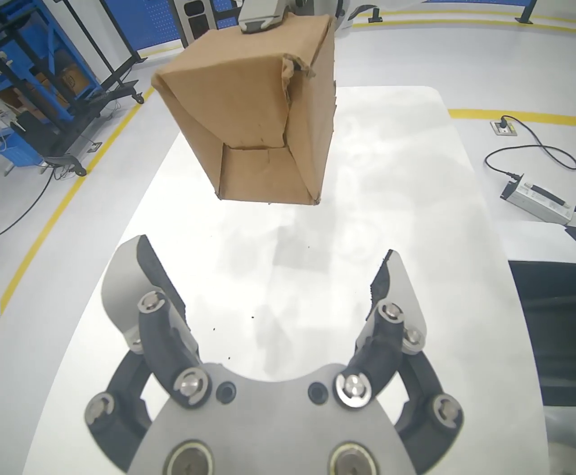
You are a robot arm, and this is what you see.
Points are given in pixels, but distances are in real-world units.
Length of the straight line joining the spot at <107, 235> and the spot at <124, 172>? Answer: 0.54m.
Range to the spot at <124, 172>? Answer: 1.49m.
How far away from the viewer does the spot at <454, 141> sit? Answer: 0.38m.
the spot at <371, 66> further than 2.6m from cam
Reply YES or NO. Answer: NO.
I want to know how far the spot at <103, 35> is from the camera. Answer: 2.22m.
